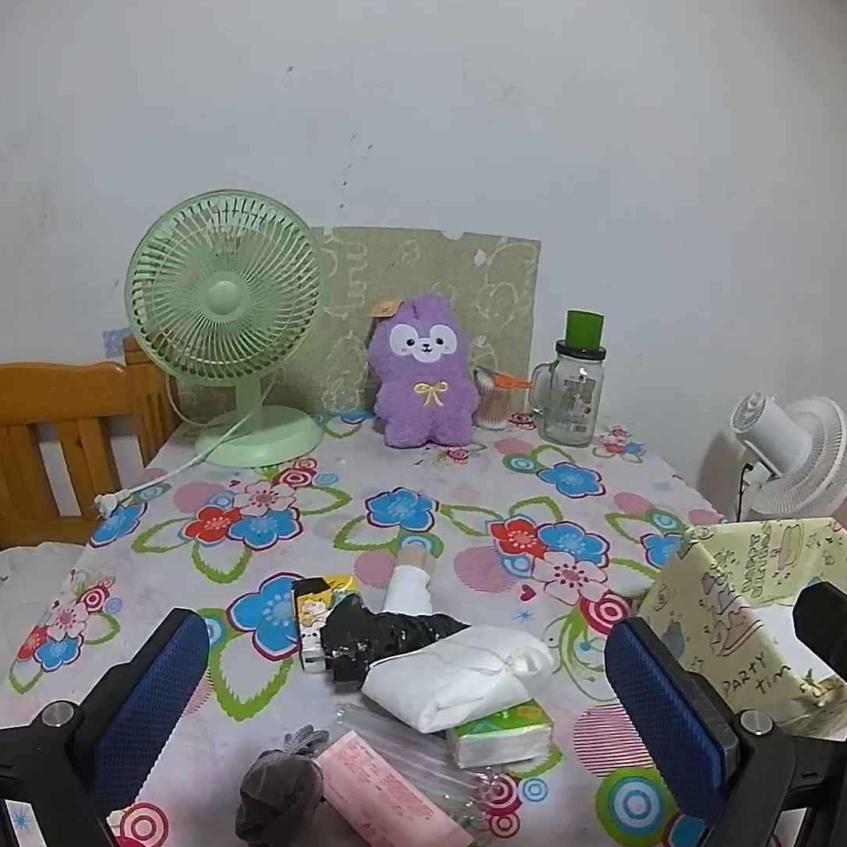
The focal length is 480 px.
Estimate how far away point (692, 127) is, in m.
0.565
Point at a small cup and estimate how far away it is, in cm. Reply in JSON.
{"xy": [492, 399], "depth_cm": 67.5}
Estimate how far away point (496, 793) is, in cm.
22.3
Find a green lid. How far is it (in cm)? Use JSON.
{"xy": [584, 329], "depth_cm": 59.1}
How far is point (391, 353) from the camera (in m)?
0.623
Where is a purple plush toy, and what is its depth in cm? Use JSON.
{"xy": [421, 379], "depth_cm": 61.1}
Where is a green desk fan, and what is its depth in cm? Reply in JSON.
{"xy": [223, 321], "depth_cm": 44.4}
